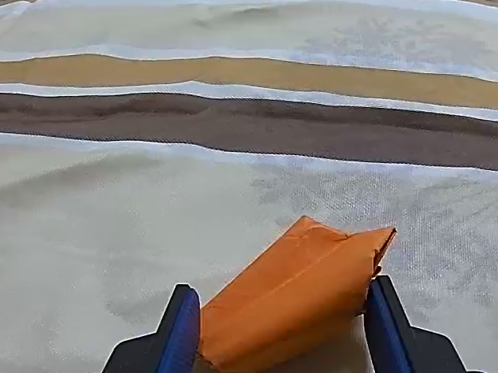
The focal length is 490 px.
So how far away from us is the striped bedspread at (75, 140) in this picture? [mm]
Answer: Roughly 185mm.
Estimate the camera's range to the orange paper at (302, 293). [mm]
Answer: Roughly 113mm.
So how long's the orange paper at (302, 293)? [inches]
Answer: Roughly 2.0in.
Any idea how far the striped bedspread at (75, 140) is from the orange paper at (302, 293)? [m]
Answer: Roughly 0.122m.
